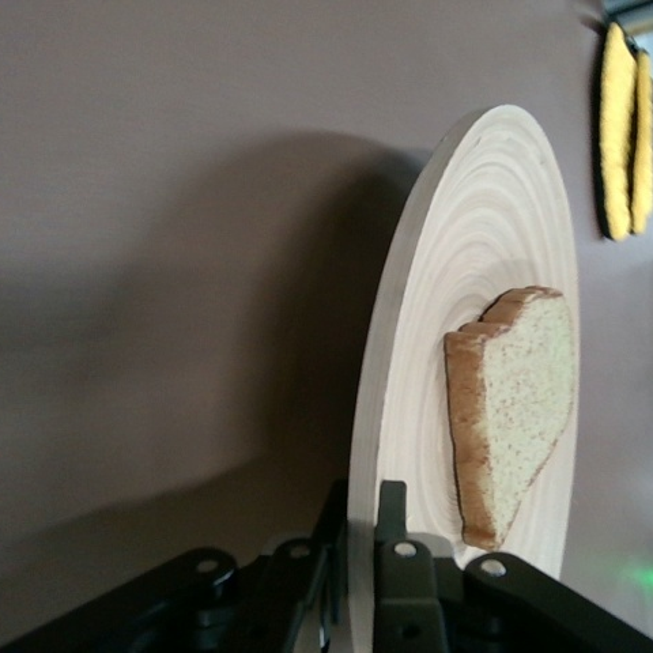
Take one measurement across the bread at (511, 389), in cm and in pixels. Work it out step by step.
Actual size ≈ 10.8 cm
Endpoints: (505, 292), (520, 506)
Apparent size = √((520 − 505)² + (506 − 292)²) = 215 px
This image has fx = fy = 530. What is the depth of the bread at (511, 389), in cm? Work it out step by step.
Depth = focal length × actual size / apparent size = 530 × 10.8 / 215 = 26.6 cm
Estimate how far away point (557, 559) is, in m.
0.342
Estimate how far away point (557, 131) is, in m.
0.479
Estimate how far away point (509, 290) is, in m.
0.276
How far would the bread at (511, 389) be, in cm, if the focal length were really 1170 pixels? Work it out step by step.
Depth = focal length × actual size / apparent size = 1170 × 10.8 / 215 = 58.8 cm
